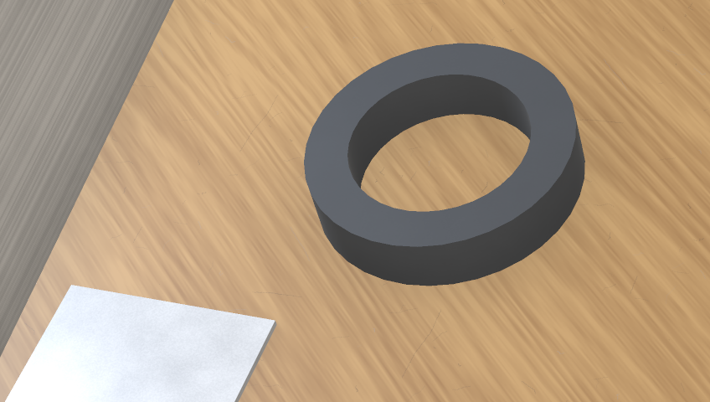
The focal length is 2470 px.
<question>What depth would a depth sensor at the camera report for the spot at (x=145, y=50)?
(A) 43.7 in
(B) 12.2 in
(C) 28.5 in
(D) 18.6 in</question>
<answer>A</answer>
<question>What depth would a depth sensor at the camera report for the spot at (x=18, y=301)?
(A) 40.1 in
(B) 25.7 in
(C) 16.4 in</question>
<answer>A</answer>
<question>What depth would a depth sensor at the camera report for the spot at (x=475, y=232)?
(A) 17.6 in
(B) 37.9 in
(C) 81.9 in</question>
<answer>B</answer>
